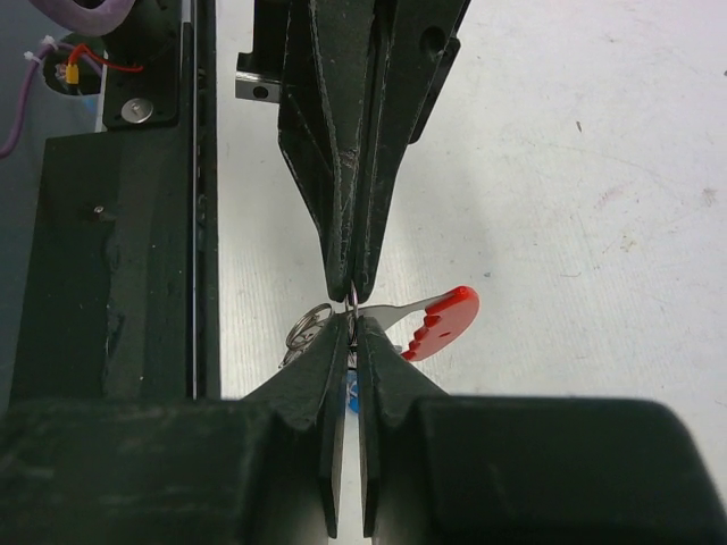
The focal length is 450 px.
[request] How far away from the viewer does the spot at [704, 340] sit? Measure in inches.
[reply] About 13.8 in
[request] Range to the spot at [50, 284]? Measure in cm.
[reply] About 36.9 cm
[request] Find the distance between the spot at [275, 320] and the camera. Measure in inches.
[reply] About 14.2 in
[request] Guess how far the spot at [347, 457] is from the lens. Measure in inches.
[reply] About 12.6 in
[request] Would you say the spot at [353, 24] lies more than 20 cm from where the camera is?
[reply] Nope
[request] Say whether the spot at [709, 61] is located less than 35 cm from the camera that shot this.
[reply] Nope
